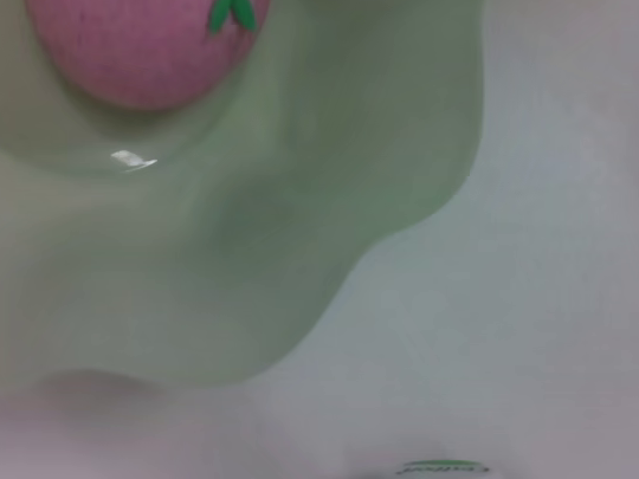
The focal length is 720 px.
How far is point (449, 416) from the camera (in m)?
0.23
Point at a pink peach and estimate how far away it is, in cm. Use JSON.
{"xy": [142, 7], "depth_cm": 17.8}
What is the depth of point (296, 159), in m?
0.22
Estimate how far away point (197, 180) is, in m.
0.23
